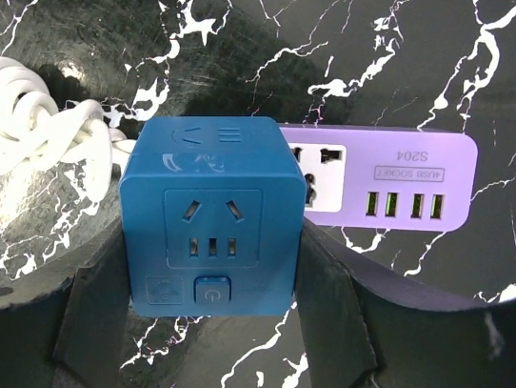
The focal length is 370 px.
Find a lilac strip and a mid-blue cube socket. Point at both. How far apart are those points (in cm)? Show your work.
Lilac strip: at (376, 175), depth ≈ 18.0 cm
Mid-blue cube socket: at (212, 212), depth ≈ 11.8 cm
Offset across the image ≈ 7.9 cm
Depth offset = 18.0 - 11.8 = 6.2 cm
Total distance = sqrt(offset across the image^2 + depth offset^2) = sqrt(7.9^2 + 6.2^2) = 10.0 cm
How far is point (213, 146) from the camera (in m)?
0.13
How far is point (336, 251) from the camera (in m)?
0.10
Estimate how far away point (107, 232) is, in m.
0.12
